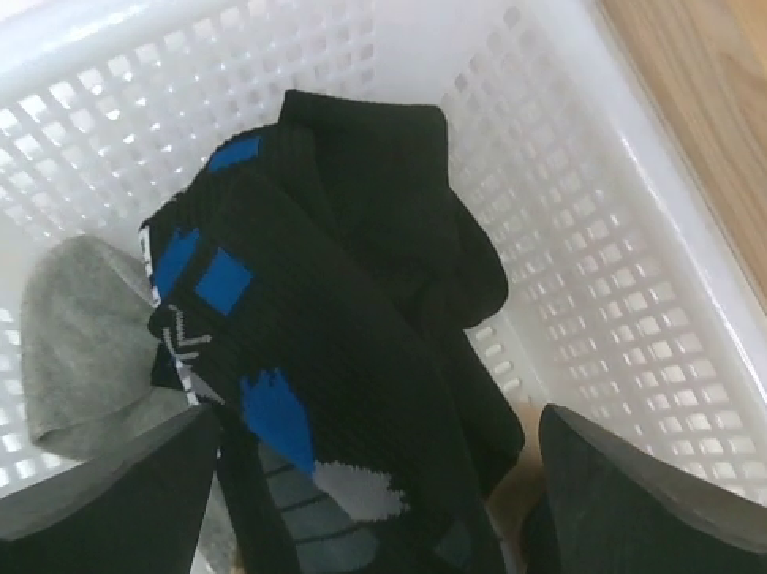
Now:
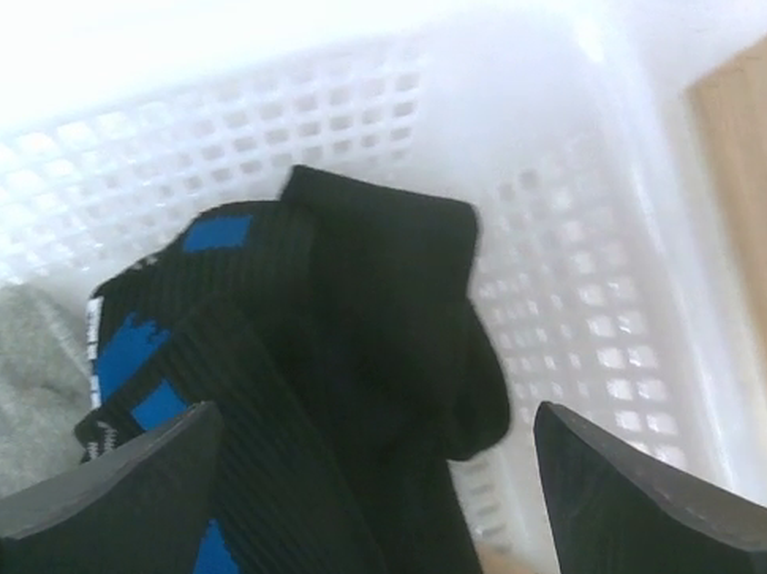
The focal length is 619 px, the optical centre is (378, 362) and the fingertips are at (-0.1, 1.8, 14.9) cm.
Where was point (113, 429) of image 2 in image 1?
[181, 311]
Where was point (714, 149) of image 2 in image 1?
[629, 37]
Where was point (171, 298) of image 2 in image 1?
[208, 208]
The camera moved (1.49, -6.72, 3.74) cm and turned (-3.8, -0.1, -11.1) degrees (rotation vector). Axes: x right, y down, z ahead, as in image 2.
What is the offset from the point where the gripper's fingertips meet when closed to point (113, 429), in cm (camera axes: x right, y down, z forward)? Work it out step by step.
In image 1: (181, 311)
Lens distortion: small
Corrected for the turn = (181, 311) rotated by (3.8, 0.1, 11.1) degrees = (198, 232)
Parallax in y = 232 - 429 = -197 px
Pixels from centre = 232 - 362 = -130 px
Depth = (focal length · move down - pixels from centre · move ahead) / parallax = (619 · (-6.72) - (-130) · 3.74) / (-197) = (-4159.68 - (-486.2)) / (-197) = -3673.48 / (-197) = 18.6 cm
Right of the camera = (x - centre x) · depth / focal length = (113 - 378) · 18.6 / 619 = -8.0 cm
Down from the camera = (y - centre y) · depth / focal length = (429 - 362) · 18.6 / 619 = 2.0 cm
From the fingertips = (right, down, depth) - fingertips = (-8.0, 2.0, 18.6) - (-0.1, 1.8, 14.9) = (-7.9, 0.2, 3.7) cm
Is that point where the fingertips would close? no
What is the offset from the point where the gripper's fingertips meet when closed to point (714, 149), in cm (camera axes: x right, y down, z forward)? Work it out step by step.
In image 1: (629, 37)
Lens distortion: small
Corrected for the turn = (629, 37) rotated by (3.8, 0.1, 11.1) degrees = (703, 40)
Parallax in y = 40 - 149 = -109 px
Pixels from centre = 40 - 362 = -322 px
Depth = (focal length · move down - pixels from centre · move ahead) / parallax = (619 · (-6.72) - (-322) · 3.74) / (-109) = (-4159.68 - (-1204.28)) / (-109) = -2955.4 / (-109) = 27.1 cm
Right of the camera ≈ 14.8 cm
Down from the camera ≈ -9.5 cm
From the fingertips = (right, down, depth) - fingertips = (14.8, -9.5, 27.1) - (-0.1, 1.8, 14.9) = (14.9, -11.3, 12.2) cm
Is that point where the fingertips would close? no
